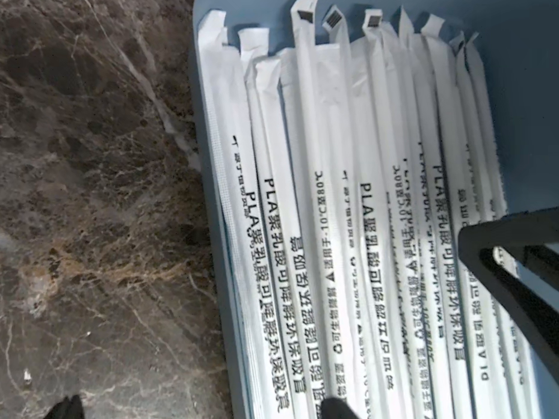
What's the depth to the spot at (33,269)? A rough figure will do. ~150 mm.
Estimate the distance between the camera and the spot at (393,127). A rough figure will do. ~215 mm.
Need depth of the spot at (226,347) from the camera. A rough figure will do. ~179 mm.
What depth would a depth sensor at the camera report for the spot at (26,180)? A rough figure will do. ~150 mm.
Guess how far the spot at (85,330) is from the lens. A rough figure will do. ~159 mm.
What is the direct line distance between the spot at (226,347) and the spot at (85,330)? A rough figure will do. ~61 mm.
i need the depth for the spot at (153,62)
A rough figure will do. ~175 mm.
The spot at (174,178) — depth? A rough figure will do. ~177 mm.
